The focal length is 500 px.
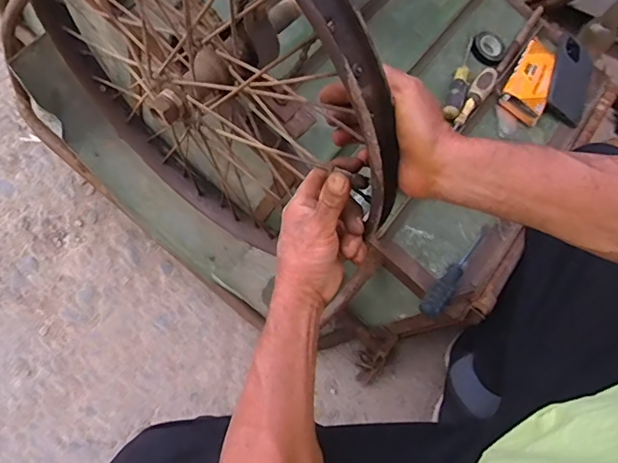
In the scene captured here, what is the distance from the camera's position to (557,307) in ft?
2.12

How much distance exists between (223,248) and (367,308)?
27.0 centimetres

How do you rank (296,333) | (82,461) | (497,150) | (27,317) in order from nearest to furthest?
(497,150), (296,333), (82,461), (27,317)

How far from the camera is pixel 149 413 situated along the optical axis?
85.8 centimetres

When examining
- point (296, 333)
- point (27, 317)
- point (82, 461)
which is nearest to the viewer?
point (296, 333)

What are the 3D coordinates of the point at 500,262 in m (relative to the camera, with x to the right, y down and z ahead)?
(0.281, 0.045, 0.739)

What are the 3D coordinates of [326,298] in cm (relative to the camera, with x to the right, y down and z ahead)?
(1.7, 6.6, 49.4)

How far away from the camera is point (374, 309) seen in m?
0.86

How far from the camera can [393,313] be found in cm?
83.1

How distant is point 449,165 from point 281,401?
0.791 feet

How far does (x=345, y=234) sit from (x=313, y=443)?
7.61 inches

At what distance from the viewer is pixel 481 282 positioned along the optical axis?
2.414 ft

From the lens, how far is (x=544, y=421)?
422 millimetres

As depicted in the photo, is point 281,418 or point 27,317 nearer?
point 281,418

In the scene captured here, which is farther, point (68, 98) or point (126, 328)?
point (126, 328)

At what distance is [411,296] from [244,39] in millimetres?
433

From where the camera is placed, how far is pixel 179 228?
0.87 metres

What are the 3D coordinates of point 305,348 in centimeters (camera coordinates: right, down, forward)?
(-0.3, 10.6, 45.6)

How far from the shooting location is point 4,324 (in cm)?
90.8

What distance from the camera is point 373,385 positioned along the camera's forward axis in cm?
93.2

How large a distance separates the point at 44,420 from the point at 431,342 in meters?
0.71

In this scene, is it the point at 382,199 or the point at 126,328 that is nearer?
the point at 382,199

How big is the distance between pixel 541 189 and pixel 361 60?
0.18 m
